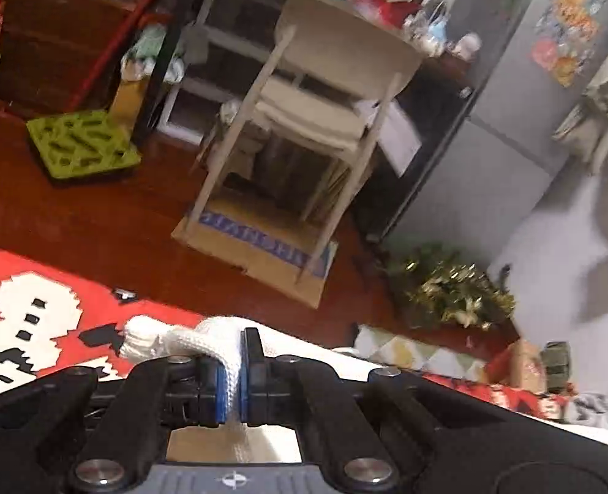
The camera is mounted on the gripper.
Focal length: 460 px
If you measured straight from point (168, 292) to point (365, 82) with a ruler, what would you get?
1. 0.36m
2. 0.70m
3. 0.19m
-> 2.
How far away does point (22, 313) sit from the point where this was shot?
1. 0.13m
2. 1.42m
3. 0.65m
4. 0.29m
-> 4.
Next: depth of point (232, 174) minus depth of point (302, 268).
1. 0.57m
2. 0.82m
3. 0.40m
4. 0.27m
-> 4.
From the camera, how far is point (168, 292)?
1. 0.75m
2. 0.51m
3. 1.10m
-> 3.
